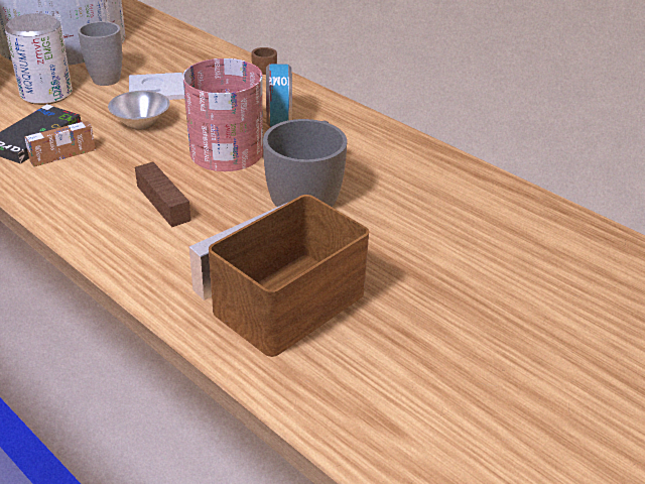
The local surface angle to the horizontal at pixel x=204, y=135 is 89°.
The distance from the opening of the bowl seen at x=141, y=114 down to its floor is 2.8 centimetres.
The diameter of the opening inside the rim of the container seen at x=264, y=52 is 3.2 centimetres.
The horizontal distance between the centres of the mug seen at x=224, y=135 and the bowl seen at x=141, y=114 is 14.3 centimetres.
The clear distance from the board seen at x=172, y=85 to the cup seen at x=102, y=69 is 1.3 centimetres.
